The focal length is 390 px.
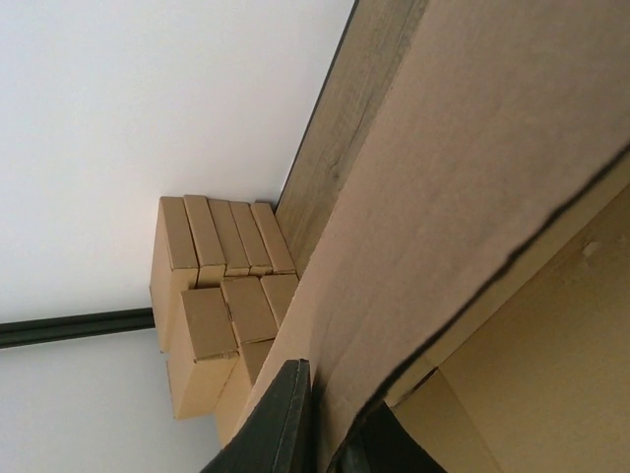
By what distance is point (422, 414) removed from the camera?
0.340m

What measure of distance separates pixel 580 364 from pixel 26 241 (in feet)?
2.038

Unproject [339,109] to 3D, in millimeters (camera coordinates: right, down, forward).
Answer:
(23, -148, 439)

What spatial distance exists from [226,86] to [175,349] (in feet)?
1.128

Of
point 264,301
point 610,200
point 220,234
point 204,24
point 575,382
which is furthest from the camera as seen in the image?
point 220,234

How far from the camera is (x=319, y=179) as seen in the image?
482mm

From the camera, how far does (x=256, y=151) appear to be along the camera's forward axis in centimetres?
54.1

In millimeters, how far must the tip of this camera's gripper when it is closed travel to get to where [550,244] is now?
204

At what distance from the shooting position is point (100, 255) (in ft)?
1.894

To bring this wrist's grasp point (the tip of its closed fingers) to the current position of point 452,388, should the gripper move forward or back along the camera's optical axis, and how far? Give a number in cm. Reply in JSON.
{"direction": "forward", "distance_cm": 21.5}

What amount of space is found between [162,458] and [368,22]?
65.0 cm

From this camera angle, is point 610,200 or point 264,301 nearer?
point 610,200

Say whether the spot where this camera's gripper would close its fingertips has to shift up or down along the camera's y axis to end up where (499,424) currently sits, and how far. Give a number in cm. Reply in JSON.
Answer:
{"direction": "down", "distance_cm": 9.7}

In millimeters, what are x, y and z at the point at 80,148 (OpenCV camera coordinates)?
(-278, -107, 445)

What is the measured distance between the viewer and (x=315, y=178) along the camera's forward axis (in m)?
0.492

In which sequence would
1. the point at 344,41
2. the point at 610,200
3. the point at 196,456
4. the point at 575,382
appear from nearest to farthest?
the point at 610,200 < the point at 575,382 < the point at 344,41 < the point at 196,456

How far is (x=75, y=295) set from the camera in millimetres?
619

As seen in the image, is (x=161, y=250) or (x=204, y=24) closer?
(x=204, y=24)

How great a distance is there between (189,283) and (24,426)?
0.340m

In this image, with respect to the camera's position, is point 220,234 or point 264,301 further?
point 220,234

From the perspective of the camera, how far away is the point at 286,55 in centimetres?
45.4

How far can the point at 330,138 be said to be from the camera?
458mm

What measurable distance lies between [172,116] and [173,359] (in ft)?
1.041

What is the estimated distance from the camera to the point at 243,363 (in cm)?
43.5

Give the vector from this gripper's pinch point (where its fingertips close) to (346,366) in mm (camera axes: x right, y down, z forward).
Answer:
(5, -8, -14)

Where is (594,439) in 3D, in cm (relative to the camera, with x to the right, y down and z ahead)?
(15.9, 11.5, 22.1)

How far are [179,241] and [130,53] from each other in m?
0.219
